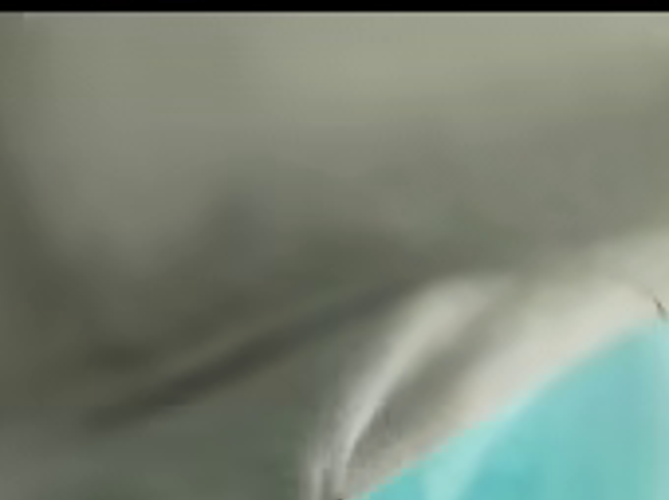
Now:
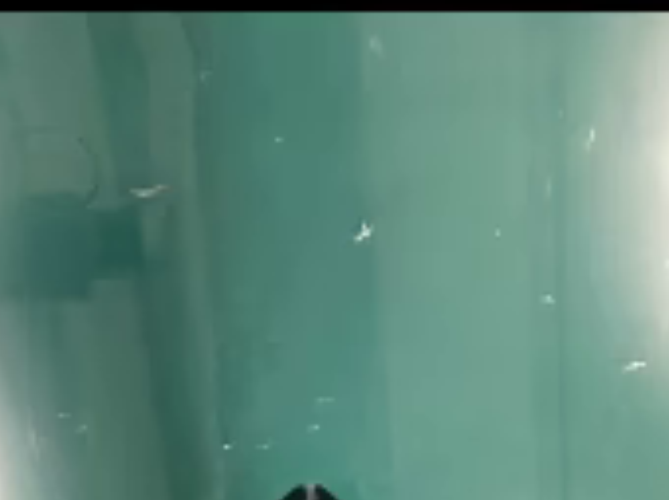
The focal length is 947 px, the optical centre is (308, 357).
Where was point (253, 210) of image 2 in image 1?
out of view
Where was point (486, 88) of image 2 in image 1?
out of view
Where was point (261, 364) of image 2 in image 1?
out of view
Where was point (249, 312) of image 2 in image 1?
out of view
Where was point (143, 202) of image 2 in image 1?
out of view
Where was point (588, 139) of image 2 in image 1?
out of view
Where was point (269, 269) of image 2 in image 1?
out of view
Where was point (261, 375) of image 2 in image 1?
out of view
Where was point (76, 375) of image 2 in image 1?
out of view
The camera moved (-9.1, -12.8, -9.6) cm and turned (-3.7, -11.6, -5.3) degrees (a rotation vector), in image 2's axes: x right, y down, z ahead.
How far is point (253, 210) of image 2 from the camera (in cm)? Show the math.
In image 1: out of view, so can't triangulate
Depth by eye ≈ 33.2 cm
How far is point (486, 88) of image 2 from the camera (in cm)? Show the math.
In image 1: out of view, so can't triangulate
Depth by eye ≈ 34.4 cm
